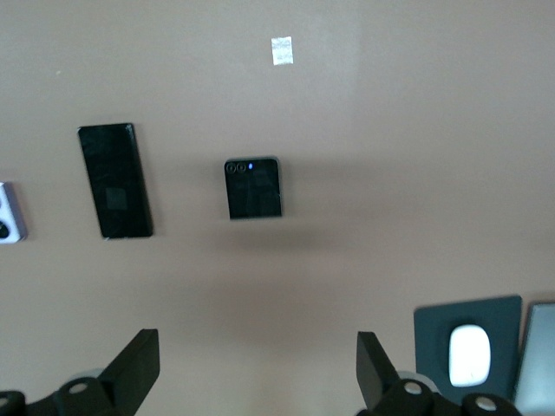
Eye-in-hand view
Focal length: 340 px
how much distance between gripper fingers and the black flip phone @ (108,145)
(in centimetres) Around 37.8 centimetres
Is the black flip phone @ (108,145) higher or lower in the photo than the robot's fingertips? Higher
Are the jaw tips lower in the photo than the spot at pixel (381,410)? No
